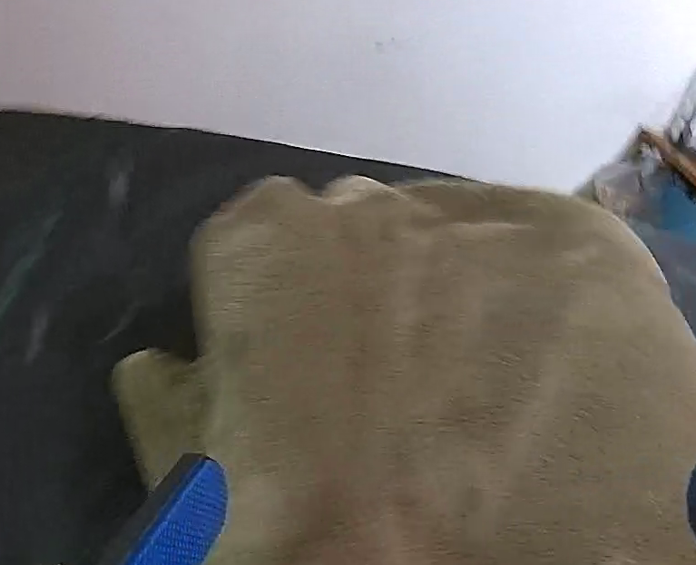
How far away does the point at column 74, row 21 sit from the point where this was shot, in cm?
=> about 135.3 cm
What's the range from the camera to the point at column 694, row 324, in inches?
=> about 18.0 in
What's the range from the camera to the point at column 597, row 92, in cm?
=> about 156.8 cm
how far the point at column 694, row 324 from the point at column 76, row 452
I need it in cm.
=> about 51.3 cm
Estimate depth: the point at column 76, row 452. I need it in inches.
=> about 9.1 in
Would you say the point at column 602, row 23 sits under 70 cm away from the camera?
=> no
